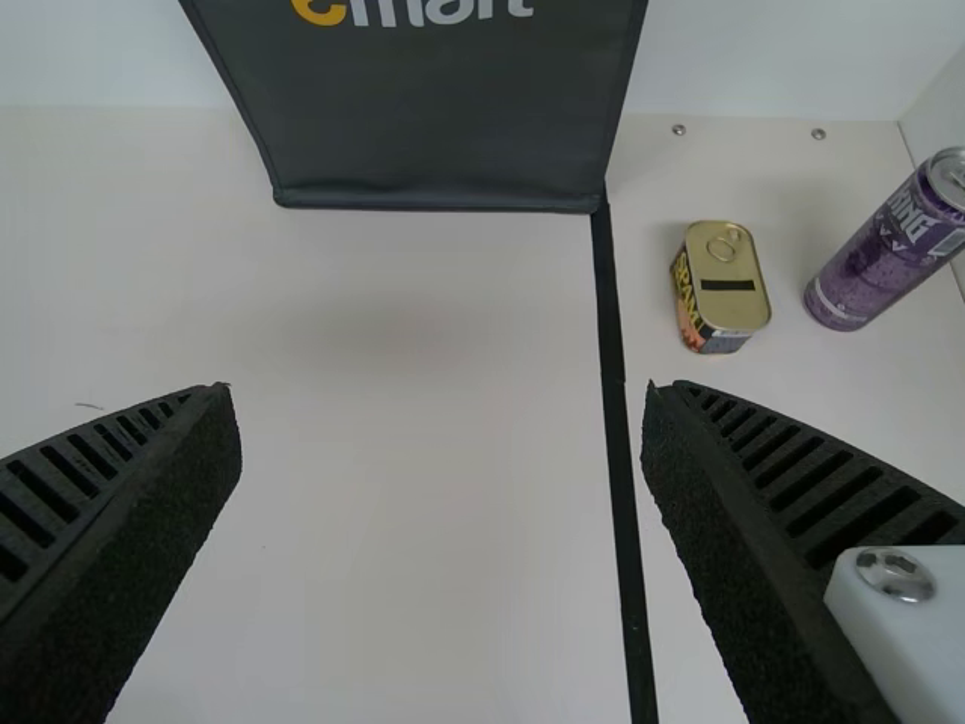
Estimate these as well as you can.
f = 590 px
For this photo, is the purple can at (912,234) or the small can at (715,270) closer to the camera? The purple can.
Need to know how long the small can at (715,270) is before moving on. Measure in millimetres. 109 millimetres.
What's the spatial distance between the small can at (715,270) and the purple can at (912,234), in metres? 0.129 metres.
